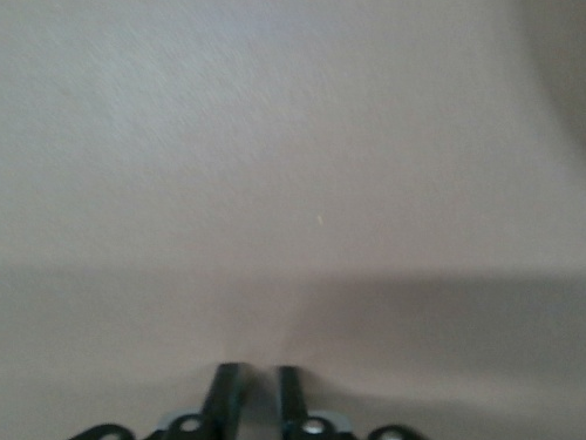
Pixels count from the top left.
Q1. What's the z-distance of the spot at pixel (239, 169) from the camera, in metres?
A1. About 0.153m.

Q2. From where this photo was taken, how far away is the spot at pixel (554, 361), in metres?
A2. 0.143m or so.

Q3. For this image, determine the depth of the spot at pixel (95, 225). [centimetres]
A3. 16.1cm, roughly.

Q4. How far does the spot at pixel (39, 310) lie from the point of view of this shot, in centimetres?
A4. Estimated at 16.5cm.

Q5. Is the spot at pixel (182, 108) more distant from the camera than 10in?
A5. No

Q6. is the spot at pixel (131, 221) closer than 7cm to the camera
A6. No

